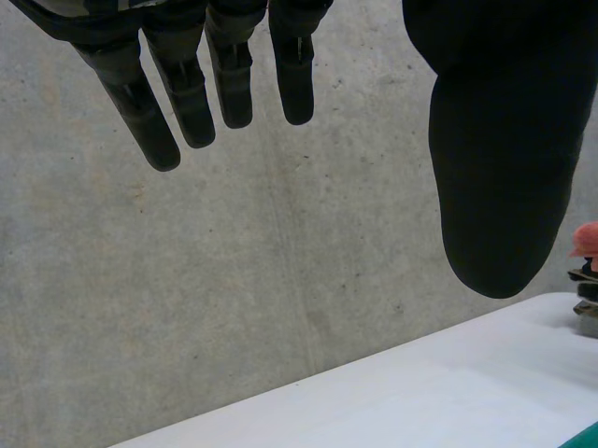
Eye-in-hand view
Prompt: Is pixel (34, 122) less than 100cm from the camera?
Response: Yes.

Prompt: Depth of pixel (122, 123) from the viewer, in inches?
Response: Estimated at 25.0in.

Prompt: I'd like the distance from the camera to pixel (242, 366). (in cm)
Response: About 67.7cm.

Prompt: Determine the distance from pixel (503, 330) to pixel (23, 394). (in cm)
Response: Best guess: 85.5cm.

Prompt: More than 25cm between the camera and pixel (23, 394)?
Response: Yes.

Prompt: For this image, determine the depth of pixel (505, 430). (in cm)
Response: Around 42.4cm.

